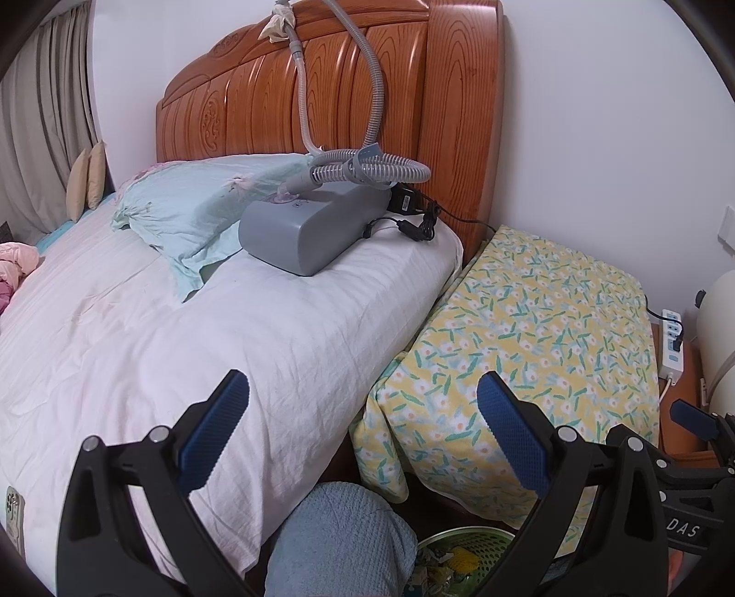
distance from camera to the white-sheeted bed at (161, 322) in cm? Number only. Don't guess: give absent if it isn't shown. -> 32.4
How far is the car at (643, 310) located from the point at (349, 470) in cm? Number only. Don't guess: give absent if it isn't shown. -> absent
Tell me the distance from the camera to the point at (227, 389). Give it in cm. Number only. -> 9.0
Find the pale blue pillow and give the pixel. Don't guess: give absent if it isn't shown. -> (193, 207)
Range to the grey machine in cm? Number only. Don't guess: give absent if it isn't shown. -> 34.4
